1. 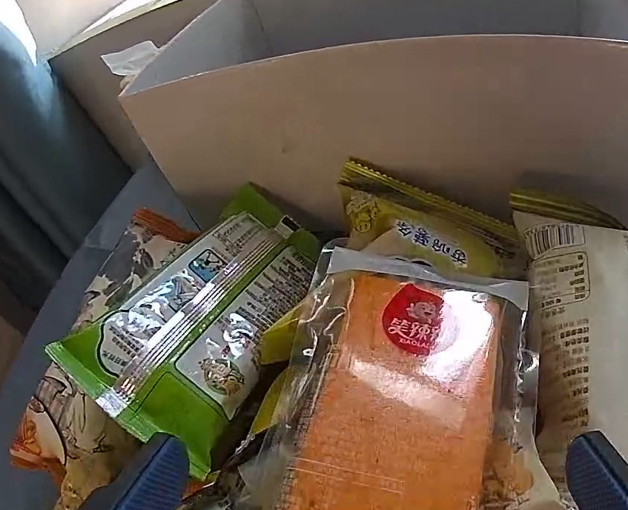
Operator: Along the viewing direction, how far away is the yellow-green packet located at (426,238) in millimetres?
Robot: 185 mm
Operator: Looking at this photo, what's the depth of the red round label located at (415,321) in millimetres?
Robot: 147 mm
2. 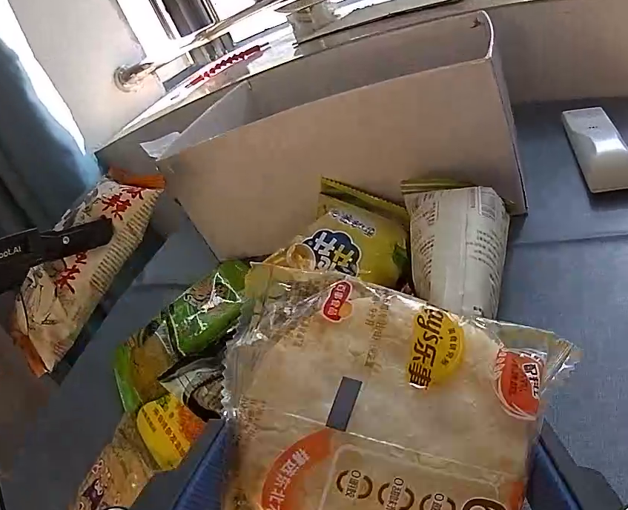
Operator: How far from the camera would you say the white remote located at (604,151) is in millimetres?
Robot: 281 mm
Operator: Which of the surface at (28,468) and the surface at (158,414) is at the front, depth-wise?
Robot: the surface at (158,414)
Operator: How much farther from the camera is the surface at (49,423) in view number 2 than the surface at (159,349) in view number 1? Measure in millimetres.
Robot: 196 mm
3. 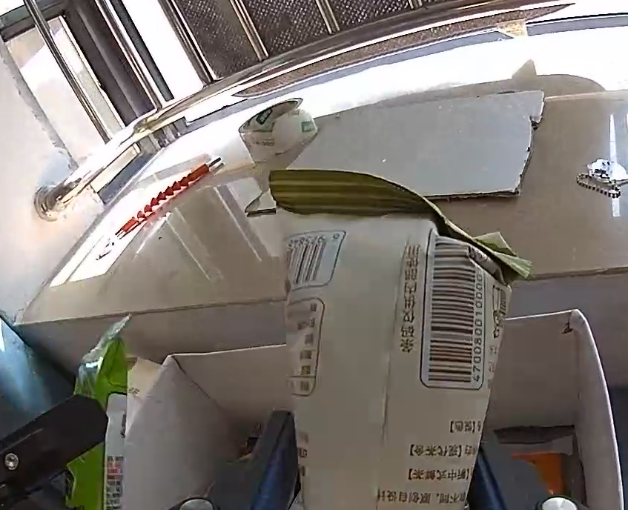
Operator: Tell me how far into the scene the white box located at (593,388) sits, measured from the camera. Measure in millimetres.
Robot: 180 mm
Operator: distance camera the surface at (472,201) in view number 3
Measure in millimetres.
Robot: 323 mm
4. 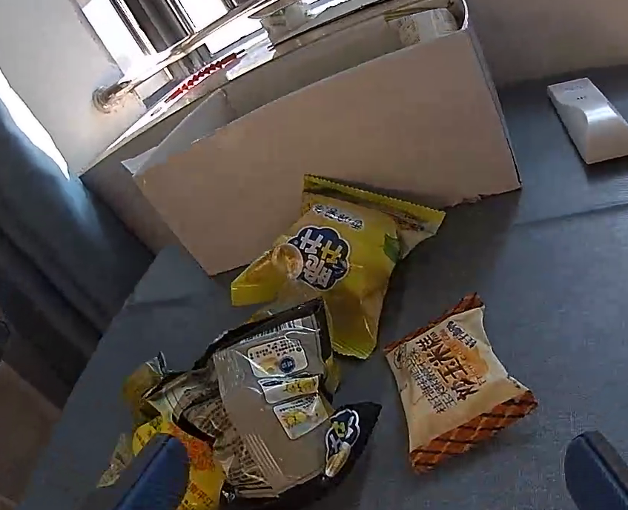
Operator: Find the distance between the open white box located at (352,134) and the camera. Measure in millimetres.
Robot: 296 mm
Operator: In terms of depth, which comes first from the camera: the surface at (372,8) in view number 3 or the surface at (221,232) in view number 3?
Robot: the surface at (221,232) in view number 3
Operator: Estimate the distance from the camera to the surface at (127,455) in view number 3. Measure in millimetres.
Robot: 274 mm
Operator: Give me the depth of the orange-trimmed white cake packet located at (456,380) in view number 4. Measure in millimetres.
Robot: 184 mm
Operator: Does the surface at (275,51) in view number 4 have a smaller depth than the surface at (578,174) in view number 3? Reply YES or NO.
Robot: NO
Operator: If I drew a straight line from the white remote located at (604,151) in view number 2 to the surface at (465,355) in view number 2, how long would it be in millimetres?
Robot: 269 mm
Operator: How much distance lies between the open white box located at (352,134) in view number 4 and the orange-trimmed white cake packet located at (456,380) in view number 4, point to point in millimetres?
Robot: 179 mm
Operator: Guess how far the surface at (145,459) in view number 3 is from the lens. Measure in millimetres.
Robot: 285 mm
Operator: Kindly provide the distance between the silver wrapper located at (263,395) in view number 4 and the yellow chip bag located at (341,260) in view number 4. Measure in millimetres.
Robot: 99 mm
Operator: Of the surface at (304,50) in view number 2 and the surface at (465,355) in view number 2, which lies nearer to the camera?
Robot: the surface at (465,355) in view number 2
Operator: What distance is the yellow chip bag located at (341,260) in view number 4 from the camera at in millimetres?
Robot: 261 mm
